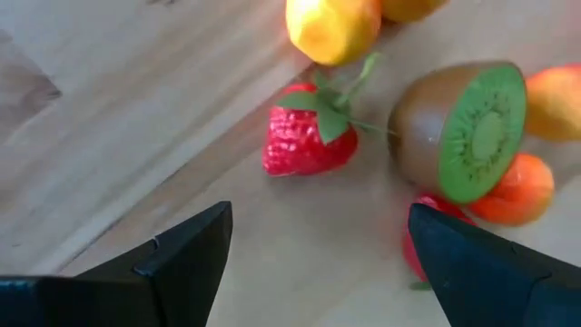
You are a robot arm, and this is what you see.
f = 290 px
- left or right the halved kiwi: right
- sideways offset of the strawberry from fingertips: left by 0.6 centimetres
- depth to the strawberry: 9.1 centimetres
